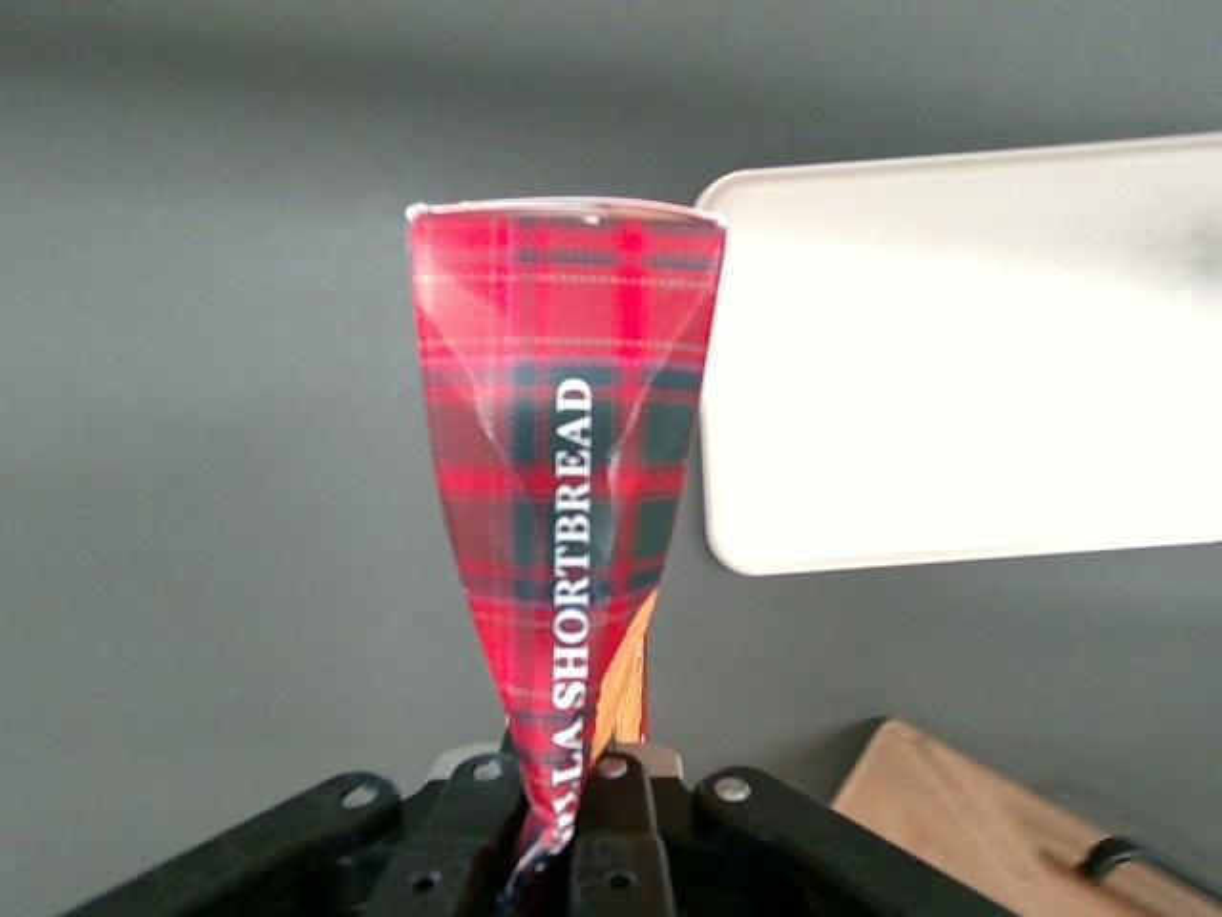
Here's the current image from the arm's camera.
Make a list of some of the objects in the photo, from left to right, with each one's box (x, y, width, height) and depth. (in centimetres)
white plastic tray: [699, 134, 523, 441], 49.4 cm
wooden board: [832, 720, 390, 197], 42.0 cm

